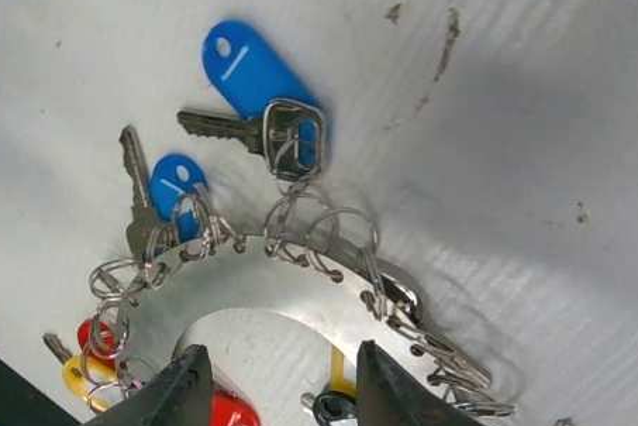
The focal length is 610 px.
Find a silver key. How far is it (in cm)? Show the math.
Location: (144, 226)
Endpoints: (138, 139), (145, 252)
Size in pixels = √((145 − 138)² + (252 − 139)²) = 113 px
Real size ≈ 4.0 cm
Distance = focal length × real size / size in pixels = 610 × 4.0 / 113 = 21.6 cm
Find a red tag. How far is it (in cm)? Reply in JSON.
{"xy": [235, 423], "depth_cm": 24.0}
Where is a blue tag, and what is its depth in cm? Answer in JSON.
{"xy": [176, 174], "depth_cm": 20.7}
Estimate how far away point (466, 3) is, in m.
0.148
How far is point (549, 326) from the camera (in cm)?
17.4
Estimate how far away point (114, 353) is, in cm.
24.6
